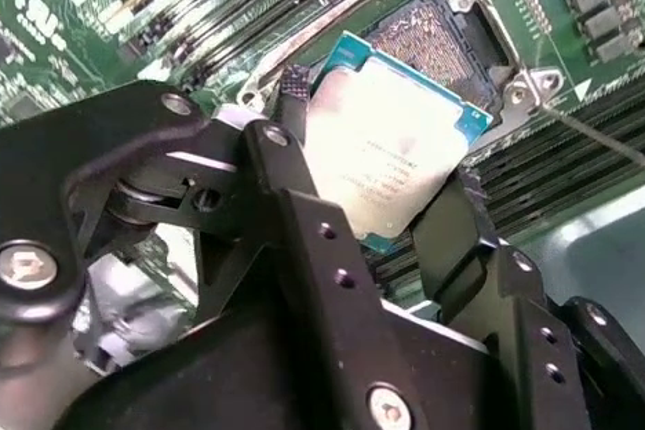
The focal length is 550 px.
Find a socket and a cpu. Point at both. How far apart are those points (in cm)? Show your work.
Socket: pixel (436, 33), depth ≈ 18.5 cm
Cpu: pixel (394, 141), depth ≈ 14.0 cm
Difference in the image plane ≈ 4.5 cm
Depth difference = 18.5 - 14.0 = 4.5 cm
Straight-line distance = √(difference in the image plane² + depth difference²) = √(4.5² + 4.5²) = 6.4 cm
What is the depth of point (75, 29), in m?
0.190
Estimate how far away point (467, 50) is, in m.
0.188
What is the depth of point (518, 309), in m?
0.097
